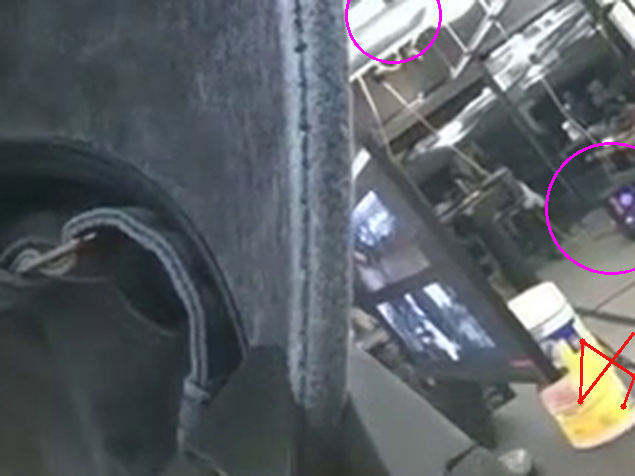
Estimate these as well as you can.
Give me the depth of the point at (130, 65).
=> about 6.4 inches
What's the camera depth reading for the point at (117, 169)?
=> about 6.8 inches
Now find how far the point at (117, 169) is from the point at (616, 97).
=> about 222.1 inches
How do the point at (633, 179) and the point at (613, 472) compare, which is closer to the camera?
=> the point at (613, 472)
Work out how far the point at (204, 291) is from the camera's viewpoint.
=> about 6.1 inches
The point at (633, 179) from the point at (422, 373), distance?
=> about 181.7 inches
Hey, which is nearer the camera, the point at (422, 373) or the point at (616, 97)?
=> the point at (422, 373)
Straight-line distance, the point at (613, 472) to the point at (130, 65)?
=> about 40.5 inches
